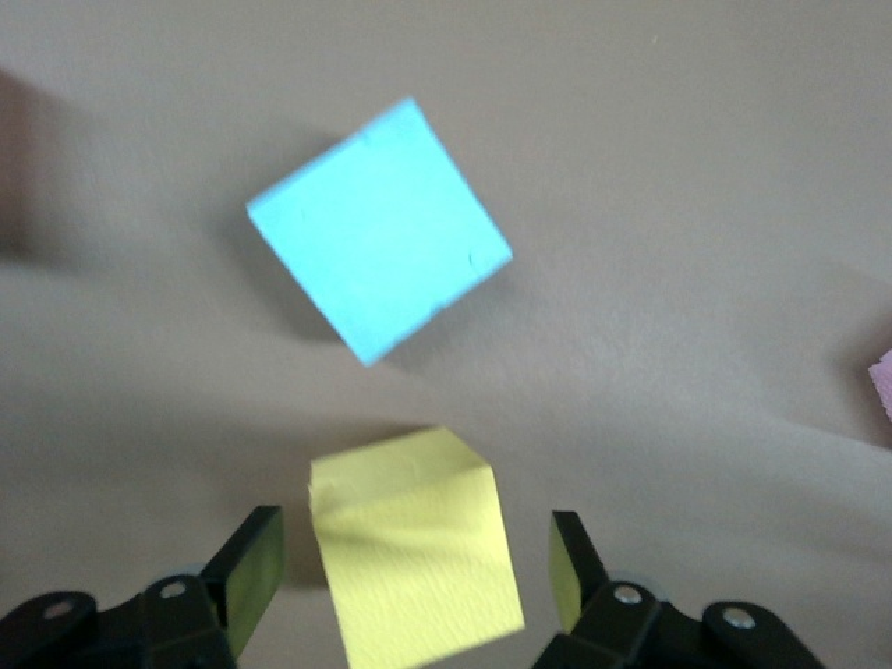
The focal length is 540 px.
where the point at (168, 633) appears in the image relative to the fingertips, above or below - Below.
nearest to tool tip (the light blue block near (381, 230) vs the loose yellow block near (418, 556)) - The loose yellow block.
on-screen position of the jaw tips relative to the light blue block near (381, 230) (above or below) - Below.
